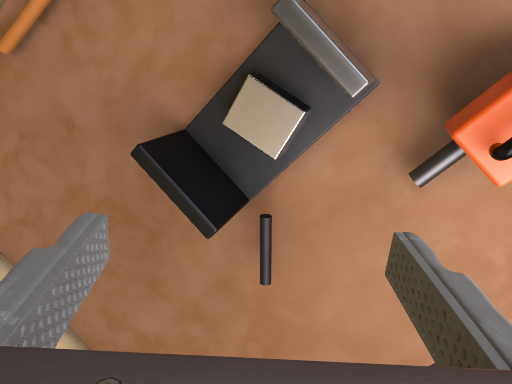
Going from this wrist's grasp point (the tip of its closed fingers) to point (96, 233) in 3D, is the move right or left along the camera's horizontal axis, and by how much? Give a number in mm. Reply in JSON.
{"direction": "left", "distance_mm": 54}

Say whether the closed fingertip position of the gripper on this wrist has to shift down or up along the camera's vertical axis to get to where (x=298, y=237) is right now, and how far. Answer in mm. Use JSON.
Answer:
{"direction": "down", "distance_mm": 26}

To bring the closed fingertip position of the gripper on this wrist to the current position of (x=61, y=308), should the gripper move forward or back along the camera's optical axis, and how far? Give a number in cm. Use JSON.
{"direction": "back", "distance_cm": 4.3}

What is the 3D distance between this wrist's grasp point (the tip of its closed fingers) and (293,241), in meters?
0.27

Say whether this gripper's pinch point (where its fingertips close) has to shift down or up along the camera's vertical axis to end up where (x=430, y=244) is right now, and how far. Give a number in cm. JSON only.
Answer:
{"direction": "down", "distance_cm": 2.8}

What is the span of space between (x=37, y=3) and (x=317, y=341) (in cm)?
46.1

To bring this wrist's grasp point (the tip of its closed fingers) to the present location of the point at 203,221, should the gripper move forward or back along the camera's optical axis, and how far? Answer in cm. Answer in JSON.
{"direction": "forward", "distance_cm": 18.2}

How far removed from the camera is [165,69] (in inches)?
16.25

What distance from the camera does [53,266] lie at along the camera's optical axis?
12.0 cm

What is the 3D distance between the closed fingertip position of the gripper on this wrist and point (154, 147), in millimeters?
220

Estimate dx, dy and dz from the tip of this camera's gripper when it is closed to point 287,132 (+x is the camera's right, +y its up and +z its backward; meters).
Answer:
(0.029, 0.073, -0.193)

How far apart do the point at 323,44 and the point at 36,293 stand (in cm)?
25.0

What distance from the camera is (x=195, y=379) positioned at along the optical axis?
6.8 cm

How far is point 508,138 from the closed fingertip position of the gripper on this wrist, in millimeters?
199

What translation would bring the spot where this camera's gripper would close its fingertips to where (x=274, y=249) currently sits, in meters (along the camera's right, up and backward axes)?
(0.022, -0.040, -0.271)

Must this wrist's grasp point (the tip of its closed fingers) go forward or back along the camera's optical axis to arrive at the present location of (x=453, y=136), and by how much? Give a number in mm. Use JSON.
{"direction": "forward", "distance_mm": 111}

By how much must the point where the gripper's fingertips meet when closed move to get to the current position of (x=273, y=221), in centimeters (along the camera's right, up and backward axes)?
(2.0, -0.9, -26.2)

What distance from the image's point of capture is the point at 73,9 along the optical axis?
1.398 ft

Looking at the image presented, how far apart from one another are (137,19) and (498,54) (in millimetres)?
325

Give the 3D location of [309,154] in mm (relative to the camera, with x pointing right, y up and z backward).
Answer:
(51, 36, -391)
